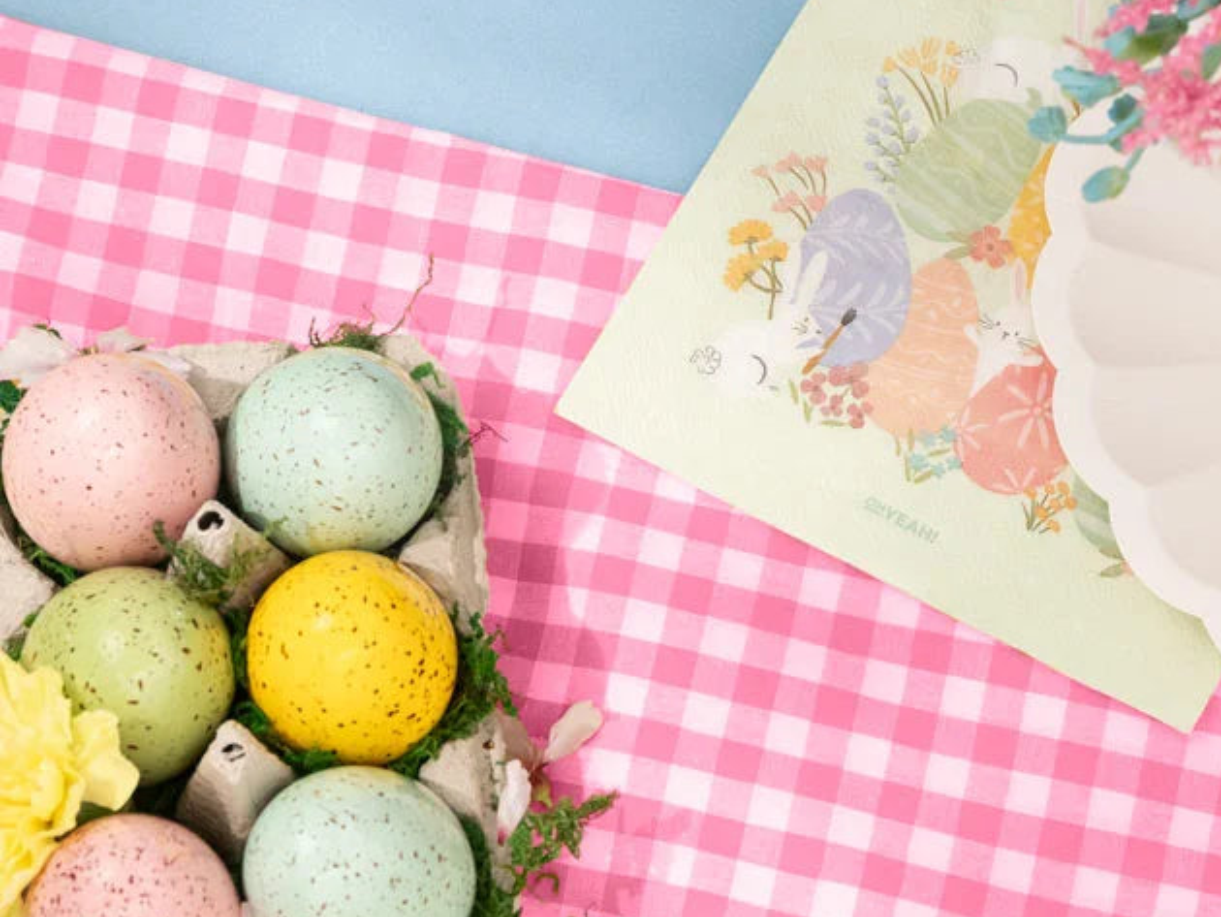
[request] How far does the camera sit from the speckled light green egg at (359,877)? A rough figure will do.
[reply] 21 inches
